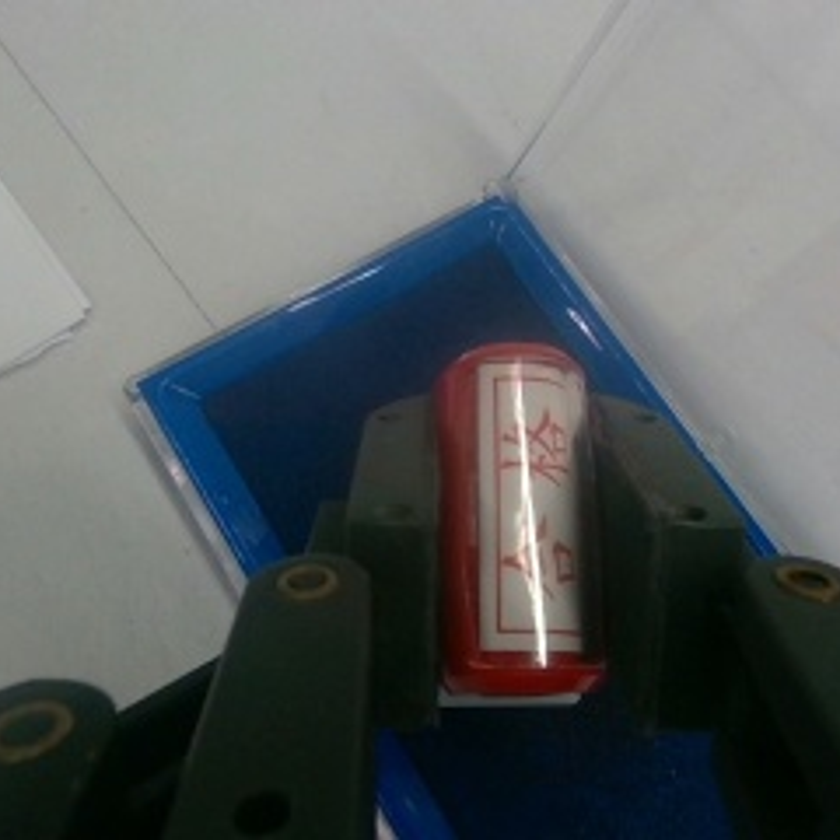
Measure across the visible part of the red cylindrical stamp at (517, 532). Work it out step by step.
Real span ≈ 4.1 cm
Opposite edges: (510, 344), (524, 694)
Apparent span = sqrt((524 - 510)^2 + (694 - 344)^2) = 350 px
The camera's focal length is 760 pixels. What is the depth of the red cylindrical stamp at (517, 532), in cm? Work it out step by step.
Depth = focal length * real span / apparent span = 760 * 4.1 / 350 = 8.9 cm
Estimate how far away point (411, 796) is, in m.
0.12
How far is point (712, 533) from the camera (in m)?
0.07
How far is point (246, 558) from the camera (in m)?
0.13
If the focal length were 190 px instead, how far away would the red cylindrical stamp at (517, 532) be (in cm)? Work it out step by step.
Depth = focal length * real span / apparent span = 190 * 4.1 / 350 = 2.2 cm
